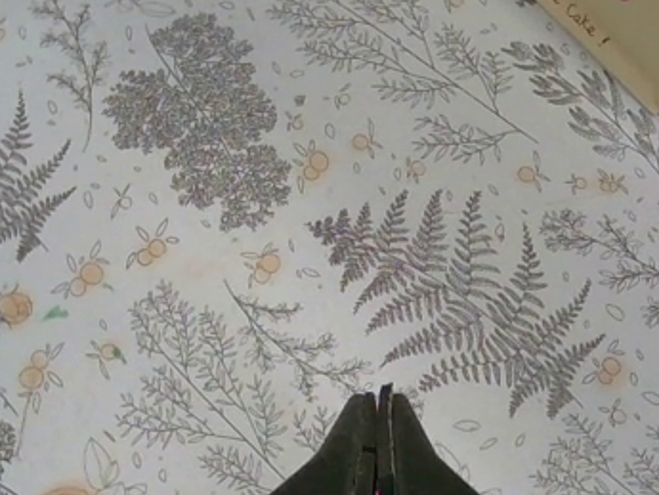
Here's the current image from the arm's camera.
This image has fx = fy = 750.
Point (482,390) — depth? 36 cm
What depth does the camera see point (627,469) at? 34 cm
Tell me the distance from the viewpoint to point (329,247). 39 cm
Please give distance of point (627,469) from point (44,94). 37 cm
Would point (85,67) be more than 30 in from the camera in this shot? no
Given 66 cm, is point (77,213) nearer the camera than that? yes
